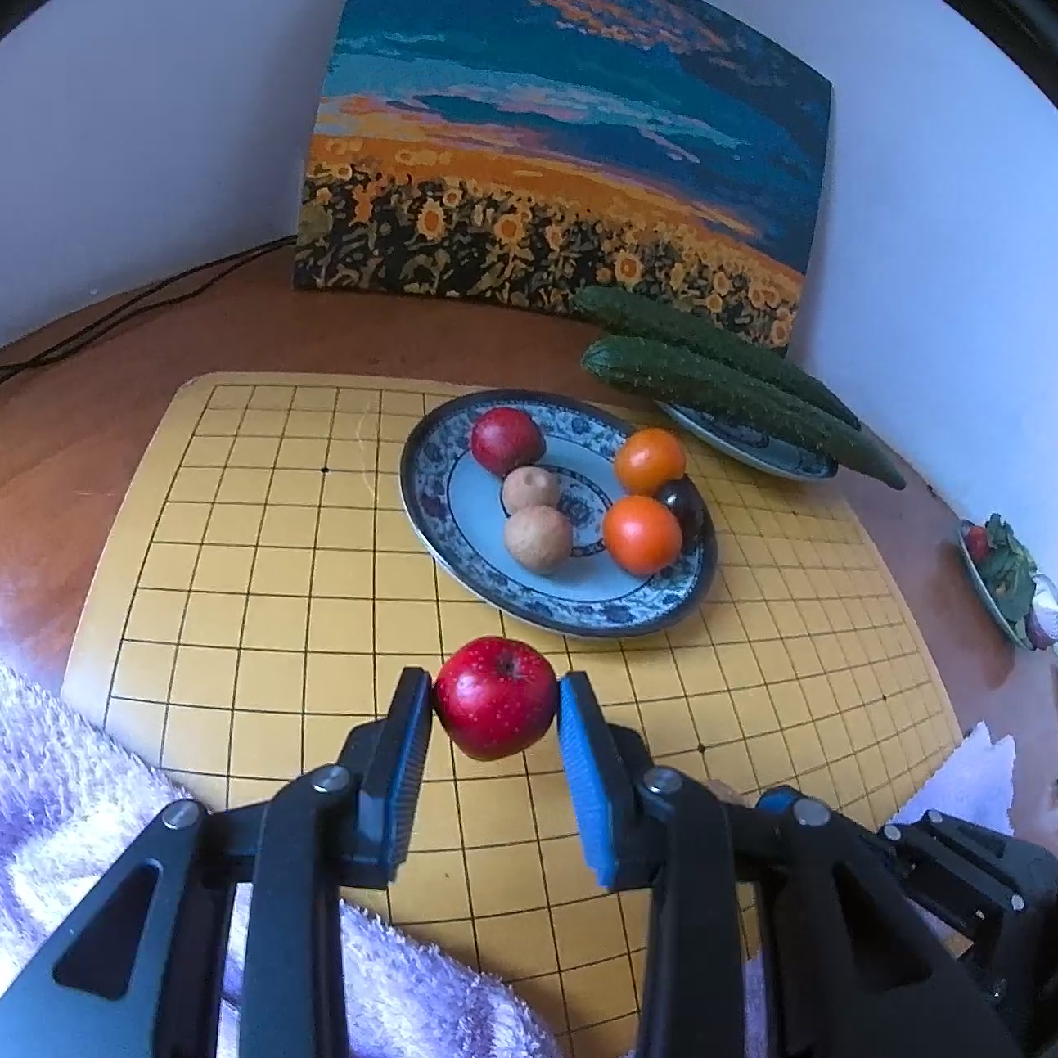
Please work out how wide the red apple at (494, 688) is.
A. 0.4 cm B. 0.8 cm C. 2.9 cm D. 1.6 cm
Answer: C. 2.9 cm
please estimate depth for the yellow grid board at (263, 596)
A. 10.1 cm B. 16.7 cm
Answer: B. 16.7 cm
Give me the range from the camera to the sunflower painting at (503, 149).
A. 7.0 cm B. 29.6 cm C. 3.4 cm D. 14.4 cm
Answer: B. 29.6 cm
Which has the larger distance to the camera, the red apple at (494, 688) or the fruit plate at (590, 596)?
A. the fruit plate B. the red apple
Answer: A. the fruit plate
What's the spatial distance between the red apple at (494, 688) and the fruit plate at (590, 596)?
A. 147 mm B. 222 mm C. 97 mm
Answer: C. 97 mm
